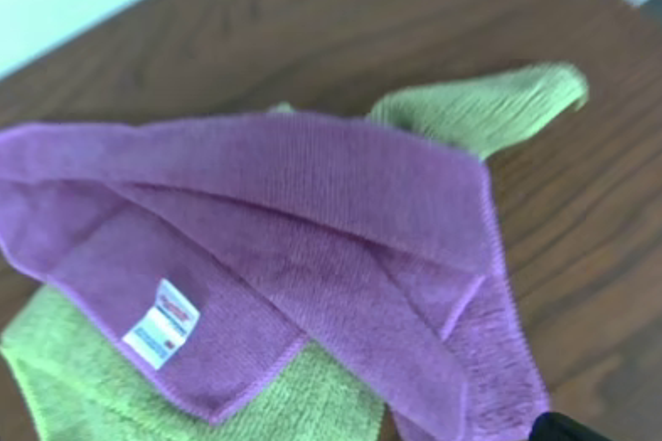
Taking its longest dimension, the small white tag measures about 3.1 centimeters.
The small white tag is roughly 2.0 centimeters across.
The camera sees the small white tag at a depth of 22.7 centimeters.
